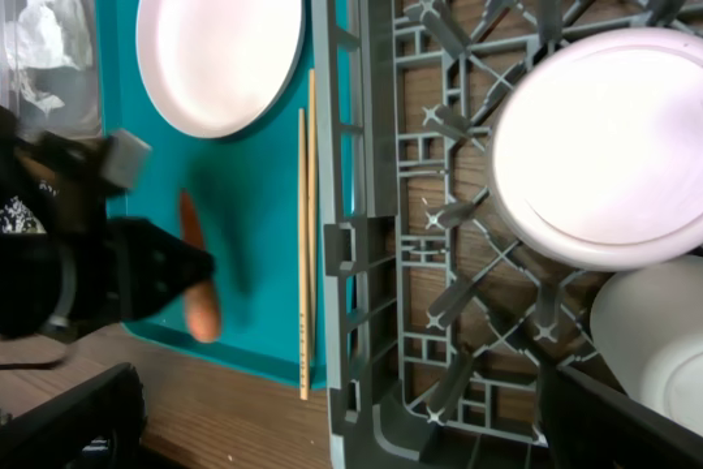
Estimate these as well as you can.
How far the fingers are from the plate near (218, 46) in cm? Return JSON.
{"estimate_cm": 36.3}

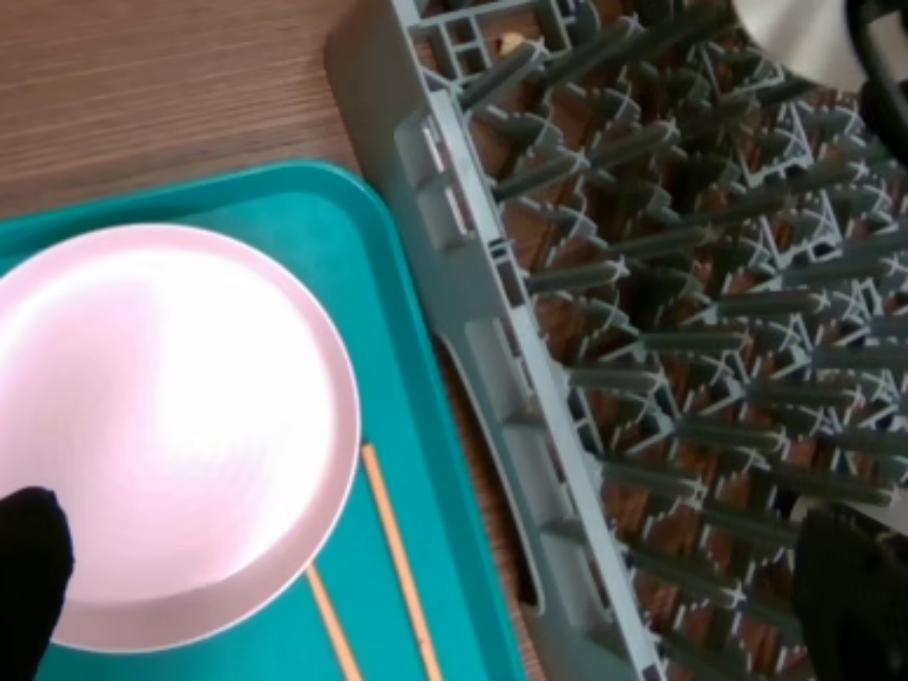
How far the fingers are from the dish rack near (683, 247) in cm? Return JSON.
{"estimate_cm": 36.8}

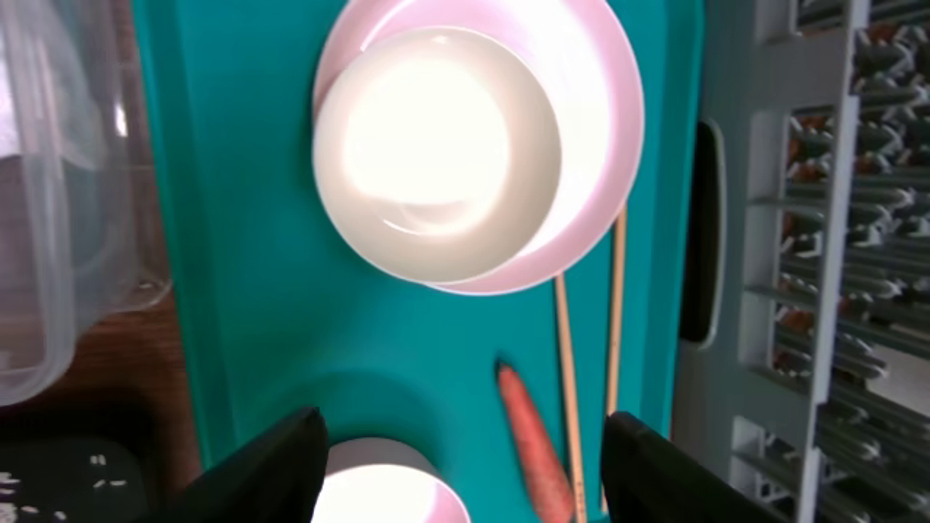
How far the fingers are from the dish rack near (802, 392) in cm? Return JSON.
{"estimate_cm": 25.1}

